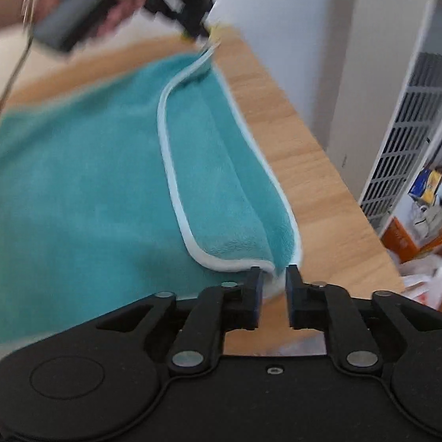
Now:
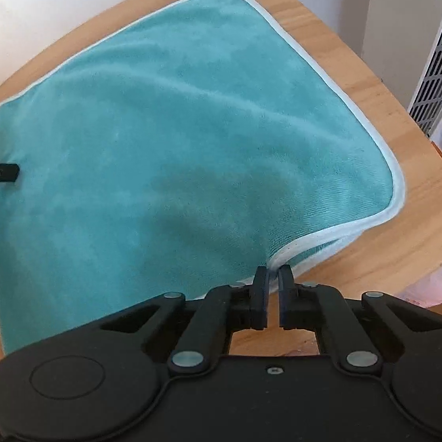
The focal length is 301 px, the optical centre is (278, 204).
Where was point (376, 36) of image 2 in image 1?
[344, 113]
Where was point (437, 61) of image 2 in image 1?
[396, 138]
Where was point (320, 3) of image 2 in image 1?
[298, 78]
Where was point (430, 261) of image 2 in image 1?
hidden
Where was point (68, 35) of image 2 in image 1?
[69, 69]
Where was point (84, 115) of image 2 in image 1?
[66, 143]
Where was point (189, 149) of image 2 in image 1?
[142, 188]
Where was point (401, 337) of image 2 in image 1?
on the gripper
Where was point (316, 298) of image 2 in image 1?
on the gripper
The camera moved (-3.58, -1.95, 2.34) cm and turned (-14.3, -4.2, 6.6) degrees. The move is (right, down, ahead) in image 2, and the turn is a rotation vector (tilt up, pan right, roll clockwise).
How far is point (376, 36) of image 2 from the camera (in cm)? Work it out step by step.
In image 1: (344, 113)
Lens distortion: too large to triangulate
Estimated depth ≈ 42.6 cm
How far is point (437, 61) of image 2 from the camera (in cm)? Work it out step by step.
In image 1: (396, 138)
Lens distortion: too large to triangulate
Estimated depth ≈ 35.0 cm
